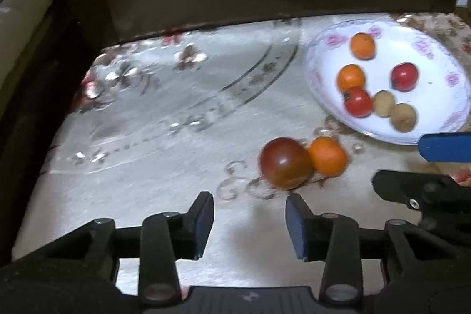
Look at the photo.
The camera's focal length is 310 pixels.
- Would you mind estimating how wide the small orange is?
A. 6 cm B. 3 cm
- B
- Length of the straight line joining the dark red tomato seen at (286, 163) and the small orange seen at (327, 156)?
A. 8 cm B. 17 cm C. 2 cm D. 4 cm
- D
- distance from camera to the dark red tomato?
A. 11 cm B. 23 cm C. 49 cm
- B
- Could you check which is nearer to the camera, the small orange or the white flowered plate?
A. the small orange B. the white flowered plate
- A
